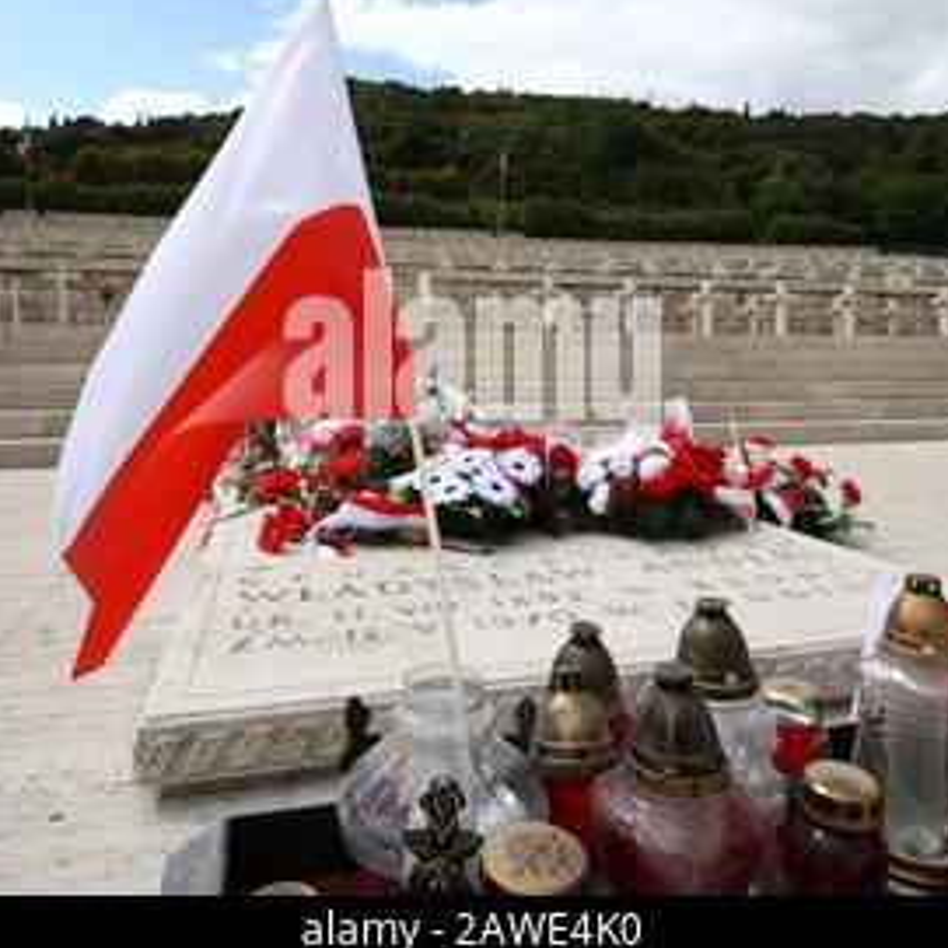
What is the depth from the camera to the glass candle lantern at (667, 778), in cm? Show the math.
Opposite edges: (677, 662), (677, 895)
Actual span parallel to the image plane ≈ 27.0 cm
Span in the image = 895 - 662 = 233 px
Focal length ≈ 790 px
Depth = focal length * actual span / span in the image = 790 * 27.0 / 233 = 91.5 cm
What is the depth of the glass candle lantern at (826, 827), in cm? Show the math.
Opposite edges: (832, 759), (832, 895)
Actual span parallel to the image plane ≈ 16.0 cm
Span in the image = 895 - 759 = 136 px
Depth = focal length * actual span / span in the image = 790 * 16.0 / 136 = 92.9 cm
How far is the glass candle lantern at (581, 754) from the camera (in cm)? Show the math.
Opposite edges: (581, 672), (560, 828)
Actual span parallel to the image plane ≈ 22.0 cm
Span in the image = sqrt((581 - 560)^2 + (828 - 672)^2) = 157 px
Depth = focal length * actual span / span in the image = 790 * 22.0 / 157 = 110.7 cm
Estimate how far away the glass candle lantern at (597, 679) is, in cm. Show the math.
Opposite edges: (574, 620), (618, 745)
Actual span parallel to the image plane ≈ 20.7 cm
Span in the image = sqrt((618 - 574)^2 + (745 - 620)^2) = 133 px
Depth = focal length * actual span / span in the image = 790 * 20.7 / 133 = 123.0 cm
